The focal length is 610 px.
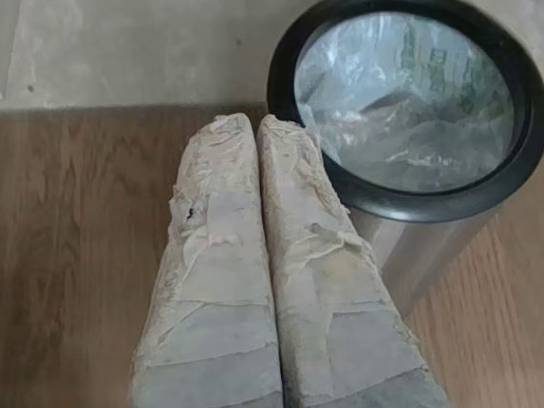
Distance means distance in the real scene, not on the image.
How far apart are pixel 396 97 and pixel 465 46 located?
7.5cm

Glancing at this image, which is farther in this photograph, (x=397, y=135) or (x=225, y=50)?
(x=225, y=50)

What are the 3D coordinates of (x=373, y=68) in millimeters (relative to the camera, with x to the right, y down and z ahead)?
(88, -121, 555)

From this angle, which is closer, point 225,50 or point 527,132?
point 527,132

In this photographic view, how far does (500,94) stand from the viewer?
515 millimetres

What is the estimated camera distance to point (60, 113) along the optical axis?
80.4cm

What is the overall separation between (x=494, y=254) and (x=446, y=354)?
14.0cm

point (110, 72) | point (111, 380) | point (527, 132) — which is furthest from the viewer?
point (110, 72)

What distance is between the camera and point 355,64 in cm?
54.1

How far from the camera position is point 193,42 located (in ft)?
2.834

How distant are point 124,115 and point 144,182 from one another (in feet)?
0.344

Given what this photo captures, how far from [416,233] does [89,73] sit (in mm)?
562

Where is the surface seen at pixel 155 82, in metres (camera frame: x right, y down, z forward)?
(-0.164, -0.169, 0.833)

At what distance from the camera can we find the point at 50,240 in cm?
73.5

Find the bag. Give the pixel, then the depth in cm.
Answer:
(408, 102), 57.6 cm

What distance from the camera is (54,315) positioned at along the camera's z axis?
70.1cm

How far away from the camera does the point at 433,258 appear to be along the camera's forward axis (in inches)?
20.04

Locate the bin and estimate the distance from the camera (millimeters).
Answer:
(426, 254), 492 millimeters

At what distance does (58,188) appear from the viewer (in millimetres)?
762
